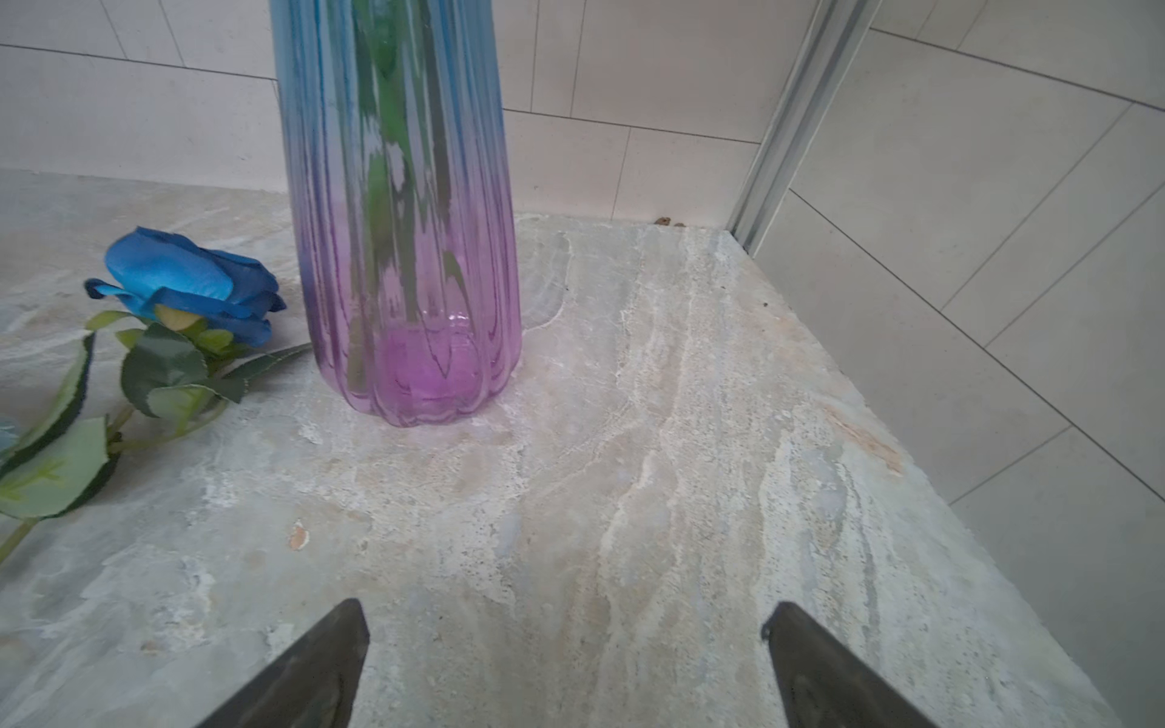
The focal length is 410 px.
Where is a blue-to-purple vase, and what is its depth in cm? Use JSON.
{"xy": [404, 252], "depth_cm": 16.6}
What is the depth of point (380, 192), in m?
0.151
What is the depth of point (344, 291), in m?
0.171
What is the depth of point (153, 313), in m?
0.185
